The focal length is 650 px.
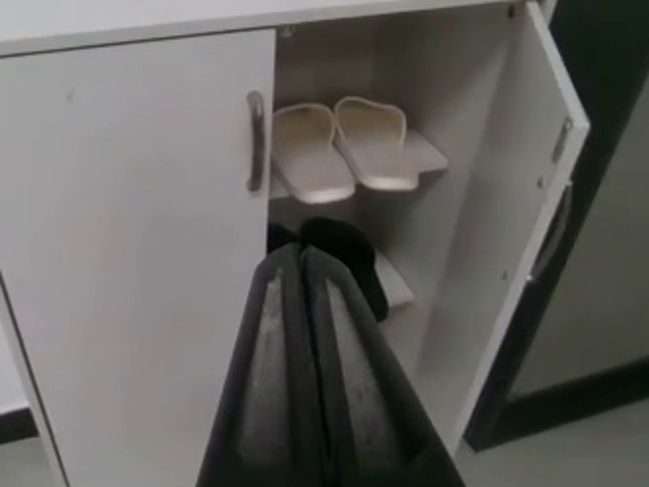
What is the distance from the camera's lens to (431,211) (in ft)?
2.799

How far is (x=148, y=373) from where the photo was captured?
0.687 m

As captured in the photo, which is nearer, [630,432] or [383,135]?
[383,135]

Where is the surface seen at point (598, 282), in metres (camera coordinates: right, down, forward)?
(0.388, 0.059, 0.968)

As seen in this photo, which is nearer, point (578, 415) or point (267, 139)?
point (267, 139)

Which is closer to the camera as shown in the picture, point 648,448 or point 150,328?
point 150,328

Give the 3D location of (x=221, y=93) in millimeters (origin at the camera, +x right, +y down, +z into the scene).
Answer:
(-84, -121, 527)

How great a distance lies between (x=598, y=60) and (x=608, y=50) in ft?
0.050

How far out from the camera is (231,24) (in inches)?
19.37

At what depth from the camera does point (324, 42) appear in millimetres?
887

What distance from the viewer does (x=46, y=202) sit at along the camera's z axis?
0.509 meters

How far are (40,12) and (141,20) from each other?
7.4cm

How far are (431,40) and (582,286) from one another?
0.414 meters

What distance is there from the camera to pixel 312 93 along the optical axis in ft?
3.010

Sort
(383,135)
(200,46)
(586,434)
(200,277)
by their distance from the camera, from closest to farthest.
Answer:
(200,46) → (200,277) → (383,135) → (586,434)

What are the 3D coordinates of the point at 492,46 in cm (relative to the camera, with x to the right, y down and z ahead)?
(16.4, -19.5, 68.2)

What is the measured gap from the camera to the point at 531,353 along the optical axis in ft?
3.308

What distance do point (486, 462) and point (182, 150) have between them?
89.9 cm

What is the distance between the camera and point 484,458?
1.190 m

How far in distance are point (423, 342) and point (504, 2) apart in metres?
0.460

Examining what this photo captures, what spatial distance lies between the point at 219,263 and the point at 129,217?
0.114 metres

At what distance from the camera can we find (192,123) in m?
0.531

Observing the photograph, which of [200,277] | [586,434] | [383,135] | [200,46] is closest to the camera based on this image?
[200,46]
